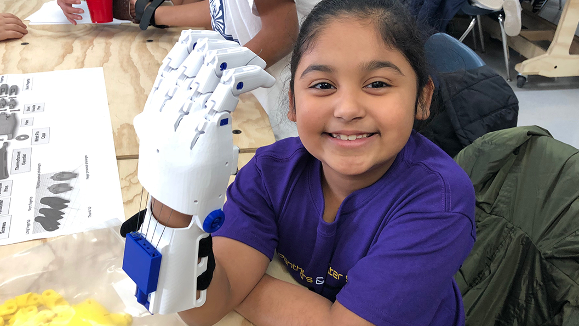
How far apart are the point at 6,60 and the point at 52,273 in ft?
2.89

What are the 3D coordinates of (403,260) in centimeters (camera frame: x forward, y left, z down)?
(58, -15, 13)

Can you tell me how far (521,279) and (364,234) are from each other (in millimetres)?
338

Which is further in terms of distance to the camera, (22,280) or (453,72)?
(453,72)

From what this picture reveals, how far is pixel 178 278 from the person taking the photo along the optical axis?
496 millimetres

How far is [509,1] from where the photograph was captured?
2.60 metres

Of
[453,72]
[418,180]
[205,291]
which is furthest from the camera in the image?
[453,72]

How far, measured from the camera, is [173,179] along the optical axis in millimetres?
475

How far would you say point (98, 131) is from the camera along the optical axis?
0.95 metres

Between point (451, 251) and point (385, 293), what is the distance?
111mm

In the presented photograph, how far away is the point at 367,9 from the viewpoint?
2.13 feet

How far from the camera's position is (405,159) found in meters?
0.68

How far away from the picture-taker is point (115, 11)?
4.96ft

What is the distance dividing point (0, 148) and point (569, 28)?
3.05 metres

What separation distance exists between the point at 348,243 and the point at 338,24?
1.07ft

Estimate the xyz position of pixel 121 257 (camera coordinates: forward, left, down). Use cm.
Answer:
(65, 24, 14)

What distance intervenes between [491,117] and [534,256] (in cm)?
47

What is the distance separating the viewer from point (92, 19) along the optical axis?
146 centimetres

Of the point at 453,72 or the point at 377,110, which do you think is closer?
the point at 377,110

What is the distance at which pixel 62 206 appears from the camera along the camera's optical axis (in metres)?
0.76

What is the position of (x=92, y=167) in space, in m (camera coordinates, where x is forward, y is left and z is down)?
(0.85, 0.37, 0.01)

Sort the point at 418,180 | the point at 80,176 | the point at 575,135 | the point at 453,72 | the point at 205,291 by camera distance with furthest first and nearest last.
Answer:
the point at 575,135 > the point at 453,72 > the point at 80,176 > the point at 418,180 > the point at 205,291

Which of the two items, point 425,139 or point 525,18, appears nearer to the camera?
point 425,139
